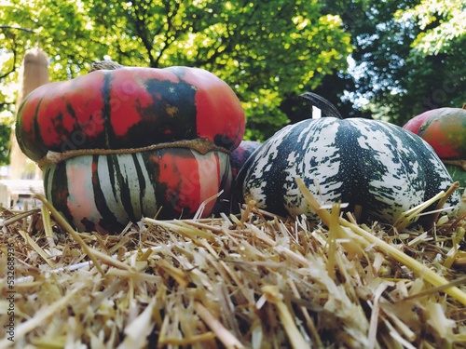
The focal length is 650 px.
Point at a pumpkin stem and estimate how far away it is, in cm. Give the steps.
Position in the image: (322, 104)
Edges: (303, 93), (342, 117)
Size in the image = sqrt((342 - 303)^2 + (117 - 93)^2) = 46 px
Actual size: about 5.3 cm
Distance from the camera = focal length * actual size / size in the image = 650 * 5.3 / 46 = 74.9 cm
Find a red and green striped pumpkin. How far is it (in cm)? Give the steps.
Position in the image: (133, 143)
Edges: (21, 149), (241, 136)
Size in the image = sqrt((241 - 21)^2 + (149 - 136)^2) = 220 px
Actual size: about 21.5 cm
Distance from the camera = focal length * actual size / size in the image = 650 * 21.5 / 220 = 63.5 cm
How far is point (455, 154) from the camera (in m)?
0.844
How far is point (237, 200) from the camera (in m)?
0.744
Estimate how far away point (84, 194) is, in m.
0.635
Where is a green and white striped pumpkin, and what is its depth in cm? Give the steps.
Position in the image: (345, 168)
Edges: (244, 167), (447, 172)
Size in the image = sqrt((447 - 244)^2 + (172 - 167)^2) = 203 px
Actual size: about 20.2 cm
Distance from the camera = focal length * actual size / size in the image = 650 * 20.2 / 203 = 64.7 cm
